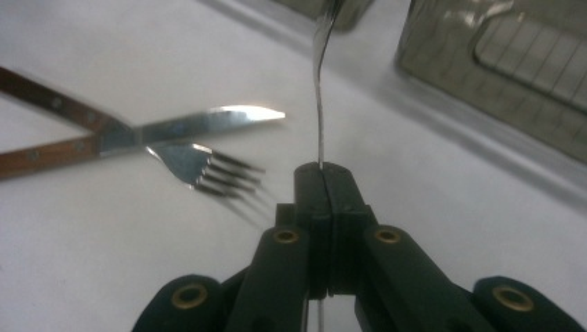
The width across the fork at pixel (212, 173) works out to 2.4 cm.
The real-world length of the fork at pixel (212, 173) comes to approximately 6.7 cm.
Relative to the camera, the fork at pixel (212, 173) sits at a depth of 16.4 cm.
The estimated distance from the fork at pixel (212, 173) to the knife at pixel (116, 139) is 6.0 cm.
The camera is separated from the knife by 17.0 cm.
